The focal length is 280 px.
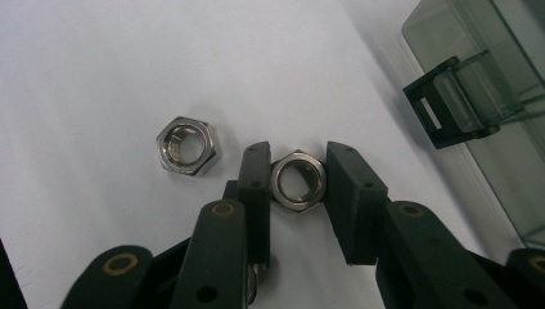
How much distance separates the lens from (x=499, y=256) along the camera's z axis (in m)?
0.11

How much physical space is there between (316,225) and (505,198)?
0.07m

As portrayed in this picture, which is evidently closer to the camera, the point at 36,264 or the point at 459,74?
the point at 459,74

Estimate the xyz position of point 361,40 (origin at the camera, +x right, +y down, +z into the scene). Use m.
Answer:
(0.037, -0.047, 0.116)

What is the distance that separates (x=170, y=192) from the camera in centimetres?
11.1

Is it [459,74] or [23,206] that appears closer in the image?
[459,74]

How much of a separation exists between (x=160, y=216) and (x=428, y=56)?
0.394ft

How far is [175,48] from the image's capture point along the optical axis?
0.12 meters

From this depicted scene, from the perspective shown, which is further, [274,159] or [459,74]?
[274,159]

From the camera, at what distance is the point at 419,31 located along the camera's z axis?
0.10 m

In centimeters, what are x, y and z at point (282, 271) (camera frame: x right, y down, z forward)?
(0.4, 4.5, 10.7)

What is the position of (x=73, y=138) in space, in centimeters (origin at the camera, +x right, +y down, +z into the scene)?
(-8.2, -0.7, 11.5)

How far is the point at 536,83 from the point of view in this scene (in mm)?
71

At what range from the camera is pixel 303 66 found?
115 mm

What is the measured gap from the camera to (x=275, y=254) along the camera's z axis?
108 millimetres

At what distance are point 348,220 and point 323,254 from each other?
0.126 ft

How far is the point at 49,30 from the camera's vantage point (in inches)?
4.72

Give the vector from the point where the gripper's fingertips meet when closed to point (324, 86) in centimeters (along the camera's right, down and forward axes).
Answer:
(1.3, -3.4, 0.2)

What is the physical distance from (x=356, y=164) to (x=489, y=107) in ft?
0.14

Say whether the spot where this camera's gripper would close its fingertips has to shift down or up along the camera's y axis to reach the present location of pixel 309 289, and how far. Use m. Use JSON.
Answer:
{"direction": "down", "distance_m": 0.045}

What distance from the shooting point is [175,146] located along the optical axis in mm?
109

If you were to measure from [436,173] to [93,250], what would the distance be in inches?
5.48

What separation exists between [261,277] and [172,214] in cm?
4.3

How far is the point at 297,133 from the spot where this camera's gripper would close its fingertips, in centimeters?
1.5

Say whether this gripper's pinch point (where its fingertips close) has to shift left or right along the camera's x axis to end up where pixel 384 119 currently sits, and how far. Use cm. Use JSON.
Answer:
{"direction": "right", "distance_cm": 3.7}
